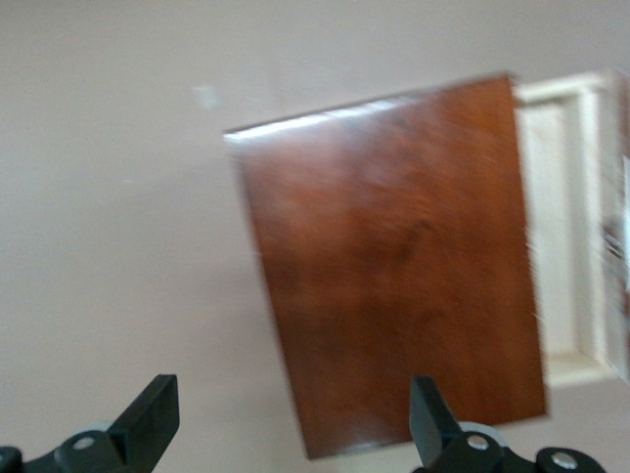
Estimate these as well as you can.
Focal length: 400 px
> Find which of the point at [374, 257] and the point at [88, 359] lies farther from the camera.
the point at [88, 359]
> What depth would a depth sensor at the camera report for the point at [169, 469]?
around 650 mm
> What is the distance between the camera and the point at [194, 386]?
around 623 mm
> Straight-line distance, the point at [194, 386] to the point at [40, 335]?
around 252 mm
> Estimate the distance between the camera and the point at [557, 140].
around 550 mm
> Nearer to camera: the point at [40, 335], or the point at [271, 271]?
the point at [271, 271]
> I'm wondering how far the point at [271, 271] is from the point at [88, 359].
around 433 mm
